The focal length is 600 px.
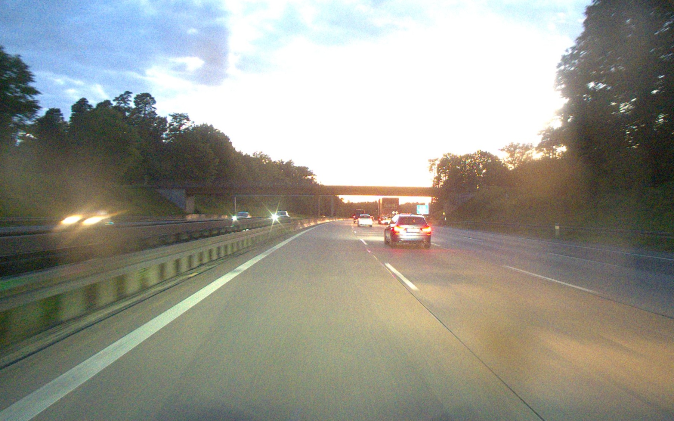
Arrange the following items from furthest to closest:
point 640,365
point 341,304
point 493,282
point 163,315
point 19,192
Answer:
point 19,192
point 493,282
point 341,304
point 163,315
point 640,365

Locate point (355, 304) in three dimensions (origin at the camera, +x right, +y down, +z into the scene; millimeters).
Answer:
(300, 1465, 9899)

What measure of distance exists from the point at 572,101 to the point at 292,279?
60.1 metres

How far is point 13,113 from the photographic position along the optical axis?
59563 mm

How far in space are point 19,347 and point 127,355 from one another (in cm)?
132

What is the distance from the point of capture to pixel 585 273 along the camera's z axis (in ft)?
51.9

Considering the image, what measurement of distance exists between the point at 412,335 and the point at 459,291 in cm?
439

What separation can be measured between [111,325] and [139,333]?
69cm

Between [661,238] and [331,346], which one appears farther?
[661,238]

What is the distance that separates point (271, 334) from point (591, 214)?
4636 centimetres

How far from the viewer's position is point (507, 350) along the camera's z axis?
6657 millimetres

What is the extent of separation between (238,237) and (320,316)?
13.0 m

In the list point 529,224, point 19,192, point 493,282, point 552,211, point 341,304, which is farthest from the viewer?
point 19,192

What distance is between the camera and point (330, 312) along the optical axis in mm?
8942

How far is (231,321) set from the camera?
8.15 m

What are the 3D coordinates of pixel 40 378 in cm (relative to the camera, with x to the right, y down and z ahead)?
(-259, 140, 529)

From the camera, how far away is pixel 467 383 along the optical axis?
17.7ft

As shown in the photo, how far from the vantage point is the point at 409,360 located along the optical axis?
6.17m

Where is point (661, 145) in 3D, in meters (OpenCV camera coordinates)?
(32.05, -6.12, 59.44)

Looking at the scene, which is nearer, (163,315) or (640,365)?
(640,365)

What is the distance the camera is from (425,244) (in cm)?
2644

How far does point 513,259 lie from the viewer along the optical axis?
20715 millimetres
